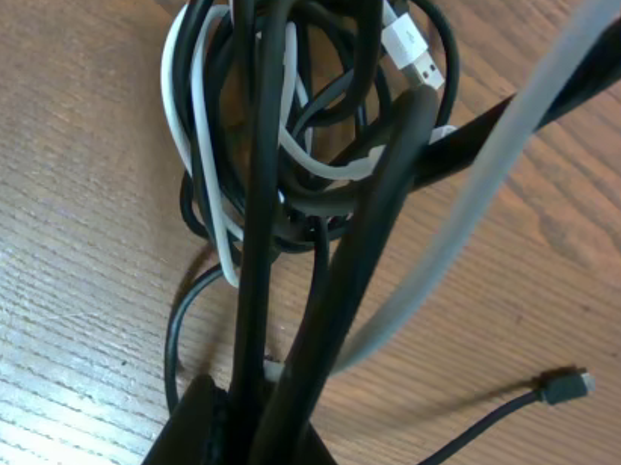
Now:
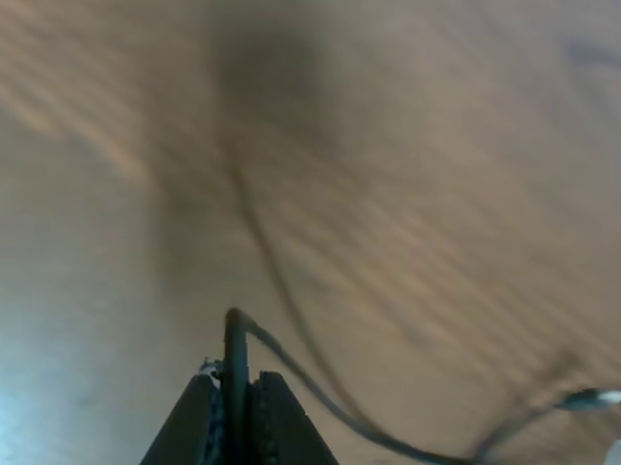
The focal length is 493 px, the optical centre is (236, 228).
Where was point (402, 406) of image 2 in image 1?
[399, 253]
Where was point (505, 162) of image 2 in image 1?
out of view
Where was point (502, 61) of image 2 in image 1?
out of view
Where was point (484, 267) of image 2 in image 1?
[531, 56]
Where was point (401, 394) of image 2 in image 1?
[397, 237]
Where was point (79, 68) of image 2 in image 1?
out of view
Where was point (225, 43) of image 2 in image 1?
out of view
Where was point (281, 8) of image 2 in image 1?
out of view
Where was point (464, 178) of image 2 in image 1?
out of view
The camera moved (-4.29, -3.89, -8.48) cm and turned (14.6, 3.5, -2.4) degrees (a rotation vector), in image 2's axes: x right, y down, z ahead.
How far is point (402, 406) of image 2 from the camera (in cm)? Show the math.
Same point in image 1: (399, 253)
Lens distortion: small
With the camera's turn undone = (399, 253) rotated by (-14.6, -3.5, 2.4) degrees = (369, 388)
Shift in x = 369 - 402 = -33 px
Pixels from centre = 369 - 236 = 133 px
Depth = (focal length * move right - pixels from centre * move ahead) / shift = (493 * (-4.29) - 133 * (-8.48)) / (-33) = (-2114.97 - (-1127.84)) / (-33) = -987.13 / (-33) = 29.9 cm
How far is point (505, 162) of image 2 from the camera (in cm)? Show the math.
Same point in image 1: out of view, so can't triangulate
Estimated depth ~ 33.1 cm
